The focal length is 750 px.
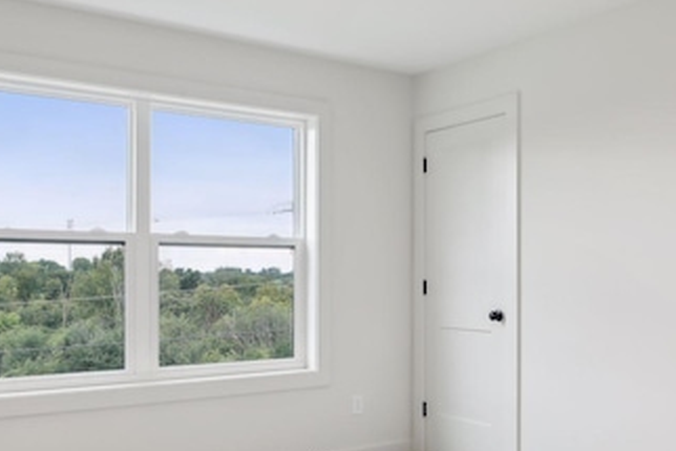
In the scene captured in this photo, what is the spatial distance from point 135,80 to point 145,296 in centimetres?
112

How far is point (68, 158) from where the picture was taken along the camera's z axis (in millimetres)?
3949

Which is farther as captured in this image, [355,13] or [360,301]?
[360,301]

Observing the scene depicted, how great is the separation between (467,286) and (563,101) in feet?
4.02

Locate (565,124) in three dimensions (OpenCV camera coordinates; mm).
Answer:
(1190, -520, 3930)

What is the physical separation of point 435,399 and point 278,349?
1.06 meters

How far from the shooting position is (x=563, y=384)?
3836 mm

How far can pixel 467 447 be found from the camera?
174 inches

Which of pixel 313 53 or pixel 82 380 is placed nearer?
pixel 82 380

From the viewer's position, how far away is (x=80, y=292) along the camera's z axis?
3896 mm

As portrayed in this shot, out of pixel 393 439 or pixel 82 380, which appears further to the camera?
pixel 393 439

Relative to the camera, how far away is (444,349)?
4.67m

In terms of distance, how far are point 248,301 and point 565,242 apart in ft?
6.06

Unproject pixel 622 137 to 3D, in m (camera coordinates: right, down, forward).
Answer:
(1.38, -0.42, 3.64)

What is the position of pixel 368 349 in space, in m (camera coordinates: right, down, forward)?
(0.20, 0.79, 4.73)

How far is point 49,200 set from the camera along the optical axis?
12.7 feet

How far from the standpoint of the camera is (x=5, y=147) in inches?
149

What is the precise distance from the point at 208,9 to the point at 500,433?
9.02 ft

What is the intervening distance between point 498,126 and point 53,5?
2390 millimetres

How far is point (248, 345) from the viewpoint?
4434 mm

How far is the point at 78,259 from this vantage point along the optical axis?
12.8 ft
